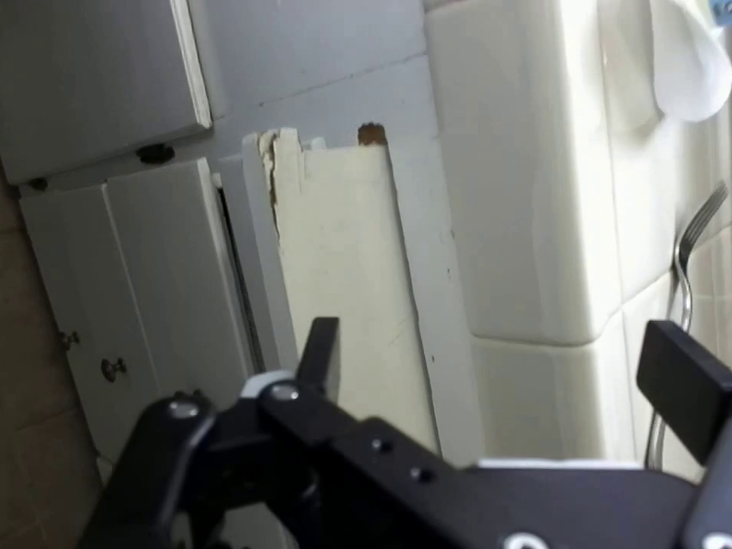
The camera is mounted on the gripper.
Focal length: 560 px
Which one is more distant from the lens: the fork at (688, 236) or point (420, 123)?
Answer: the fork at (688, 236)
What's the range from the camera to point (512, 354) (m)?
Answer: approx. 0.271 meters
Which lies at a shorter distance from the camera: point (444, 208) or point (200, 93)?
Answer: point (444, 208)
Find the depth of point (577, 499). In m, please.
Answer: approx. 0.087 meters
Find the difference in distance from the camera, point (208, 377) versus point (316, 46). In m, please.
Answer: approx. 0.173 meters
